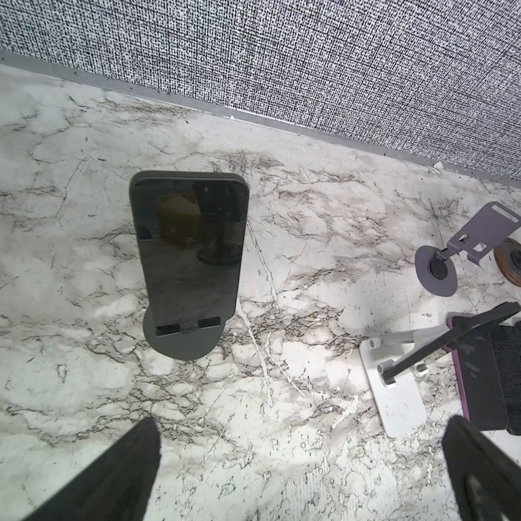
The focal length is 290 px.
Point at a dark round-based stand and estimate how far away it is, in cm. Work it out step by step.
Position in the image: (437, 274)
Opposite edges: (436, 247), (436, 295)
Span in pixels = 295 - 247 = 48 px
Real span ≈ 7.4 cm
Distance from the camera = focal length * real span / span in pixels = 290 * 7.4 / 48 = 44.7 cm
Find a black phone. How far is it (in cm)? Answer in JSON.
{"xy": [188, 207], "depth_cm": 18.6}
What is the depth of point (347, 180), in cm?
48.3
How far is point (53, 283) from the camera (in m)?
0.293
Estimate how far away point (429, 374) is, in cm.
40.2
